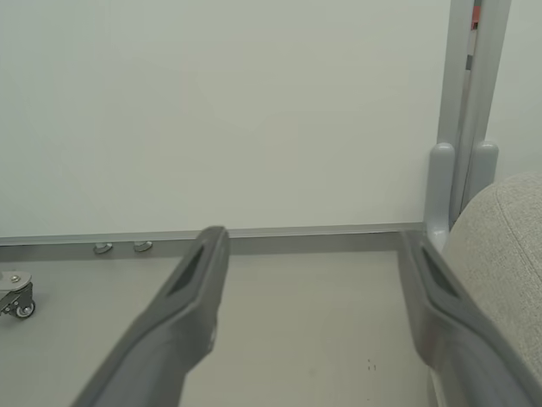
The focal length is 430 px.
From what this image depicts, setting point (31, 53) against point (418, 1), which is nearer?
point (418, 1)

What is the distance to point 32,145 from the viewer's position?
71.2cm

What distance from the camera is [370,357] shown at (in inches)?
23.36

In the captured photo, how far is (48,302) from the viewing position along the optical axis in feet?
2.565

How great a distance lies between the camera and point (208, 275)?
0.322 ft

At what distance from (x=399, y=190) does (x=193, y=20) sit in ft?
1.339

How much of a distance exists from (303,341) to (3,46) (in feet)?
2.027

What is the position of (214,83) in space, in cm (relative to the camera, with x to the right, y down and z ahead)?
(-8.2, -17.7, 62.7)

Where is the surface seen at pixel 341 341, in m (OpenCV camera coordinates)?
(0.106, 0.205, 0.623)

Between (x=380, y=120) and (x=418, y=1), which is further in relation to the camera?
(x=380, y=120)

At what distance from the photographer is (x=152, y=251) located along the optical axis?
2.857 feet

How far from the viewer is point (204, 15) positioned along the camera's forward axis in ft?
1.892

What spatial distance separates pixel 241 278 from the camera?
767 millimetres

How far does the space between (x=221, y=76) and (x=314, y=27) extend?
0.493 ft

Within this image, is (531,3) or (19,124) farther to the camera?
(19,124)

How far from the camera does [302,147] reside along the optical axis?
668 mm

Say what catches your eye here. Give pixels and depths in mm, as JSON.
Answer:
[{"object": "black caster", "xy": [20, 308], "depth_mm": 737}, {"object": "twin grey upright post", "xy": [479, 25], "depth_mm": 547}, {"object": "metal base rail", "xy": [280, 233], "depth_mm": 761}]

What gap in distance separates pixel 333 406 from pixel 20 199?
0.636 metres
